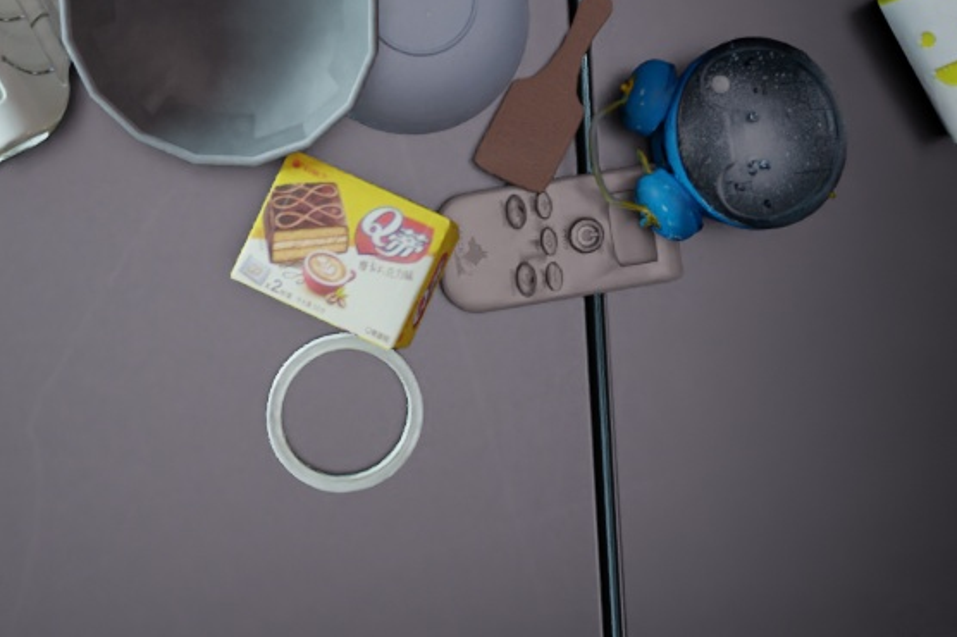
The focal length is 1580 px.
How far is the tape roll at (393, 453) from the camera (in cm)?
94.5
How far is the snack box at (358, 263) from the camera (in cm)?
92.1
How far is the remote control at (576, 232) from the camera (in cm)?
97.3
